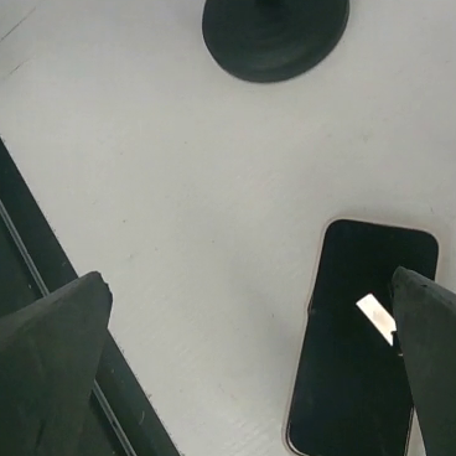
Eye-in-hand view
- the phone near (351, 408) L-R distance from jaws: Right 6 centimetres
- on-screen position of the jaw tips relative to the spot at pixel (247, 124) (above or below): Below
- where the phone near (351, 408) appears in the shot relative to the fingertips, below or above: Below
